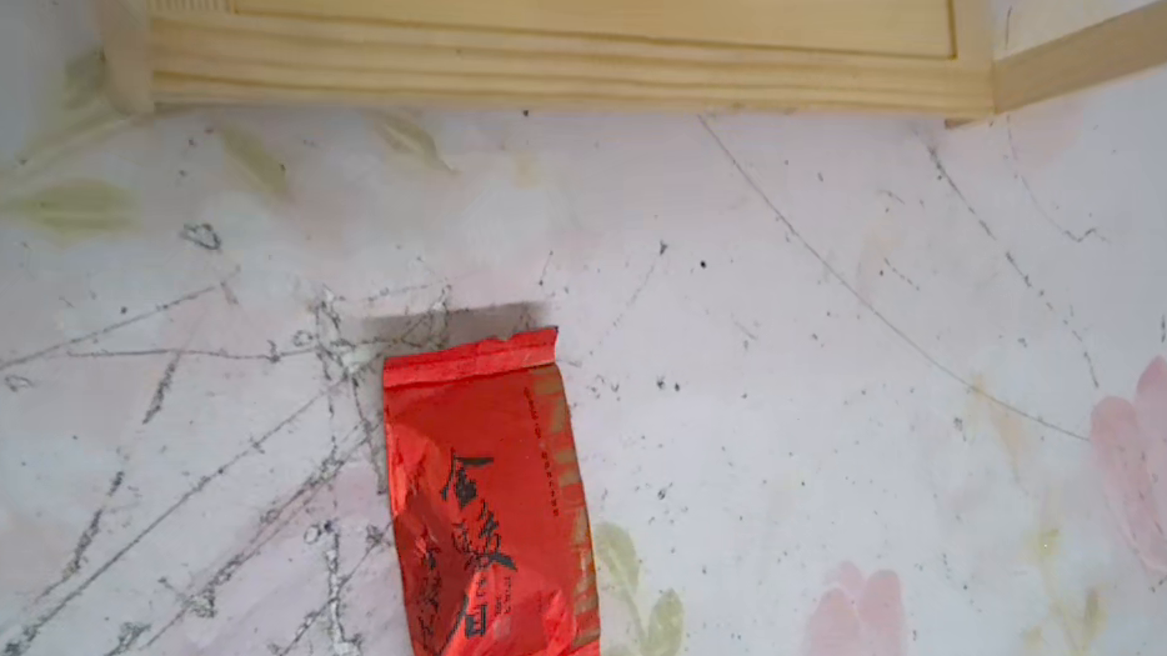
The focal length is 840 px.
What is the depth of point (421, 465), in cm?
23.0
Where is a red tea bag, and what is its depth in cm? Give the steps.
Position in the image: (486, 477)
Endpoints: (399, 556), (589, 523)
Apparent size = sqrt((589 - 399)^2 + (556 - 523)^2) = 193 px
Physical size: about 5.5 cm
Depth = focal length * physical size / apparent size = 840 * 5.5 / 193 = 23.9 cm
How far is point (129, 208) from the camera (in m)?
0.216
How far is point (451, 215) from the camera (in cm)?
25.4
